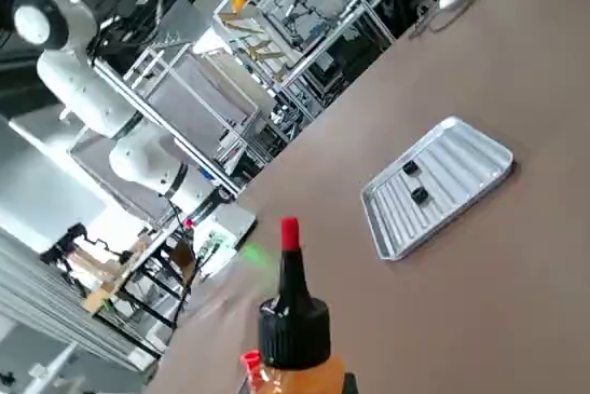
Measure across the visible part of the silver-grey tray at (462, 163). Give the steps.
True span ≈ 20.0 cm
Edges: (371, 229), (489, 137)
Span in the image = √((489 − 371)² + (229 − 137)²) = 150 px
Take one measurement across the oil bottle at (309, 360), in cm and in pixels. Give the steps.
True span ≈ 2.4 cm
Edges: (260, 357), (341, 363)
Span in the image = √((341 − 260)² + (363 − 357)²) = 81 px
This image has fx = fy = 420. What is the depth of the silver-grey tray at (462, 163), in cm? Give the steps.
Depth = focal length × true span / span in the image = 420 × 20.0 / 150 = 56.0 cm
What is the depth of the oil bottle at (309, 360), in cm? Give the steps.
Depth = focal length × true span / span in the image = 420 × 2.4 / 81 = 12.4 cm
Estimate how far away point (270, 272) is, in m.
0.825
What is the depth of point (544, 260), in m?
0.356
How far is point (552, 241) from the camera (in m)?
0.363
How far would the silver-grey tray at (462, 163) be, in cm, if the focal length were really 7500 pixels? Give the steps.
Depth = focal length × true span / span in the image = 7500 × 20.0 / 150 = 1000.0 cm
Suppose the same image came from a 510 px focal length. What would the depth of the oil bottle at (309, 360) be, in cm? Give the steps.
Depth = focal length × true span / span in the image = 510 × 2.4 / 81 = 15.1 cm
